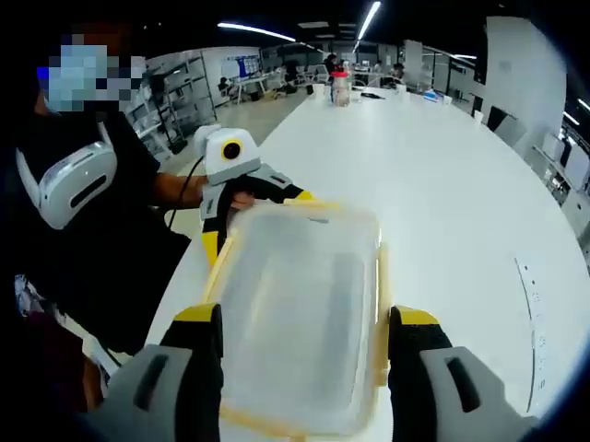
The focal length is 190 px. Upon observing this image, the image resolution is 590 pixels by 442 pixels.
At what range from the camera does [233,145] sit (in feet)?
0.72

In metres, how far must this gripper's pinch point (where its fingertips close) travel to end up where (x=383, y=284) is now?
0.05

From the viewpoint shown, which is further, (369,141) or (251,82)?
(251,82)

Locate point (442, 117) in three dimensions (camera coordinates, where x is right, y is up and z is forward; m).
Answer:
(0.725, 0.576, 0.730)

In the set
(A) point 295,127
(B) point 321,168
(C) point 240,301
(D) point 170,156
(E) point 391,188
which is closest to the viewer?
(C) point 240,301

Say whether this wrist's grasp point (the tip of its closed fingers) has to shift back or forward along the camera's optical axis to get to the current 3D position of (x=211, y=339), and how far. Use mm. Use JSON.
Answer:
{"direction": "back", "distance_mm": 59}

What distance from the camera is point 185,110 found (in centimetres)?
307.9

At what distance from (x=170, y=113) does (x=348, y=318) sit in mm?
4103

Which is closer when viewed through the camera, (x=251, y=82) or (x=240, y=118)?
(x=240, y=118)

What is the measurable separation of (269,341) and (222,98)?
634.7 centimetres

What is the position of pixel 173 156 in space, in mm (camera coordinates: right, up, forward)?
(-2232, 1170, 2584)

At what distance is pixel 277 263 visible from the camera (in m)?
0.25

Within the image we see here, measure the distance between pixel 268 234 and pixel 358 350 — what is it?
195 millimetres

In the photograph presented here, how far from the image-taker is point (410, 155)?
420mm

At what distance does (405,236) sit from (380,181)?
0.444ft

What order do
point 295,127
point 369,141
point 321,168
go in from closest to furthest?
point 321,168, point 369,141, point 295,127

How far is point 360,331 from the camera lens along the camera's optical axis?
17.8 centimetres

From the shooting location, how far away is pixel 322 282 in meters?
0.23

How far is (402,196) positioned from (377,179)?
0.210 ft

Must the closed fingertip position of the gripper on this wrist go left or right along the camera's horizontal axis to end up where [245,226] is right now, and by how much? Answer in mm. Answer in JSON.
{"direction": "left", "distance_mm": 74}

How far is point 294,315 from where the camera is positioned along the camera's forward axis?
7.83 inches

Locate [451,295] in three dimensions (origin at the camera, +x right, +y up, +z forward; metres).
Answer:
(0.185, -0.089, 0.186)

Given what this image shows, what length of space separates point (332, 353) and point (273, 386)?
71 millimetres

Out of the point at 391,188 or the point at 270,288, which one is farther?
the point at 391,188

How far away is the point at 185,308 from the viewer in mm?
206

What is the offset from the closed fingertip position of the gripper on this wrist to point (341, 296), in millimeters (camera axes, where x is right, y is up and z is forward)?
(29, -26, 82)

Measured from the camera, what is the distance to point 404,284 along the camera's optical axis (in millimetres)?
208
